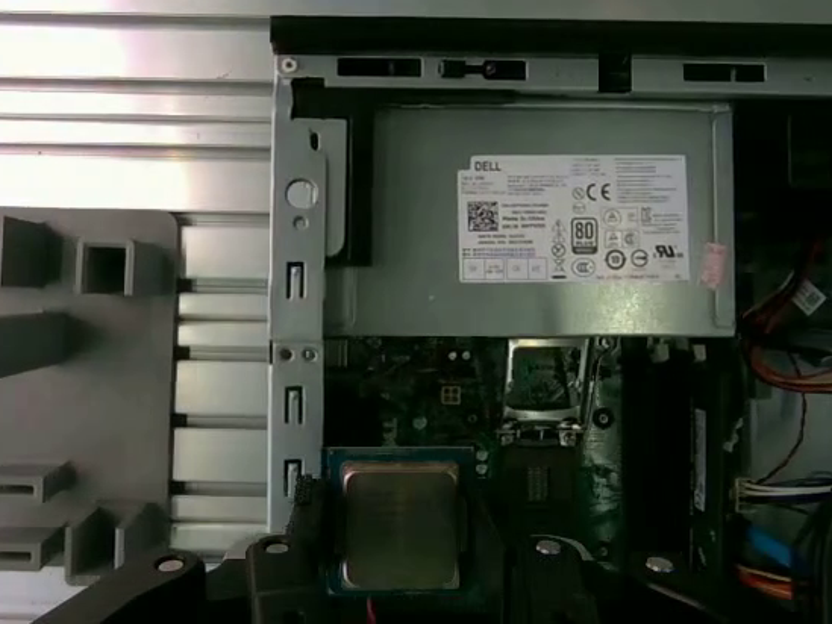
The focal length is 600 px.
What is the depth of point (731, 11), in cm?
36.5
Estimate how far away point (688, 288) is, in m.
0.20
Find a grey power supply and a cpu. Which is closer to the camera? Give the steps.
Grey power supply: at (549, 229), depth: about 20.0 cm
Cpu: at (399, 521), depth: about 14.6 cm
Comparison: 14.6 < 20.0
Closer: cpu
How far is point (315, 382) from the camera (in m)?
0.18
